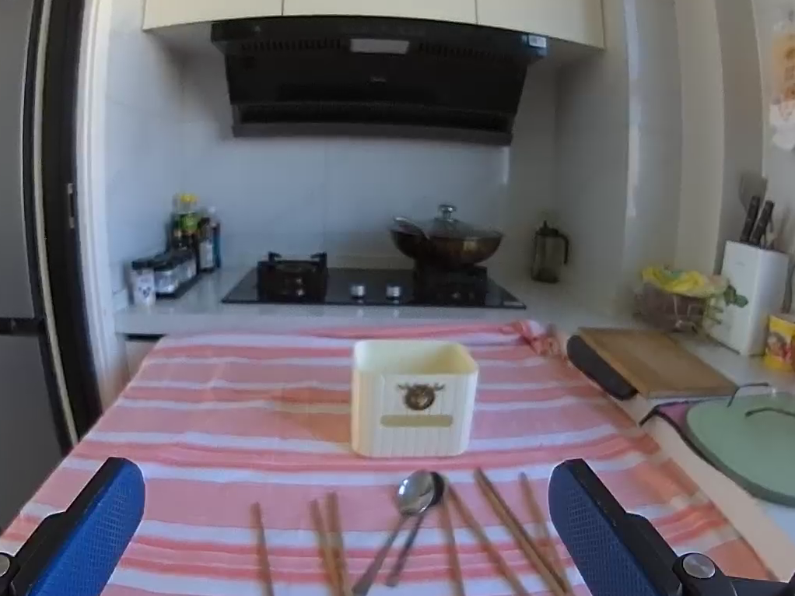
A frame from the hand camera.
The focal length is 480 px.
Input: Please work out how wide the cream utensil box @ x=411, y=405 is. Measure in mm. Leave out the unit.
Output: 159
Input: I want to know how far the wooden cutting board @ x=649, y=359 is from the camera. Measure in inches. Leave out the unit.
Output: 30.0
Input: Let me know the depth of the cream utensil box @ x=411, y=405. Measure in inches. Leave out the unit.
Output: 23.9
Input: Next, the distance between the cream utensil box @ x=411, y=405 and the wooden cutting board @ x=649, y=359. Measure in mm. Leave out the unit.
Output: 507
